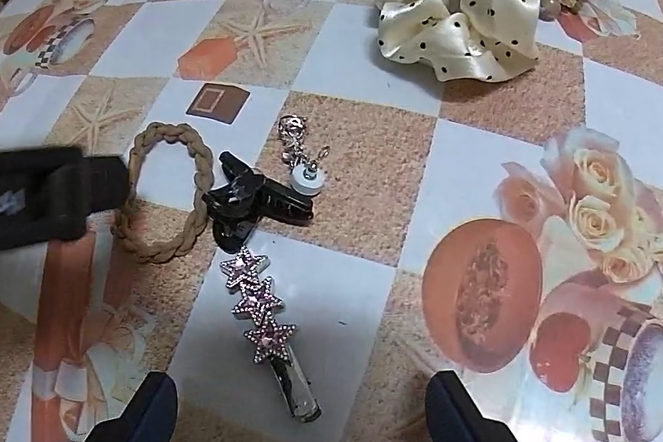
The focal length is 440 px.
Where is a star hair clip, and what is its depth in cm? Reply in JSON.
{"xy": [257, 303], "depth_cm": 14.9}
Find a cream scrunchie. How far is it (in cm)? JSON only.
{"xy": [487, 39], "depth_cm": 14.1}
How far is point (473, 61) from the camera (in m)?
0.143
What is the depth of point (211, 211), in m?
0.151
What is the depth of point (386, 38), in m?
0.163
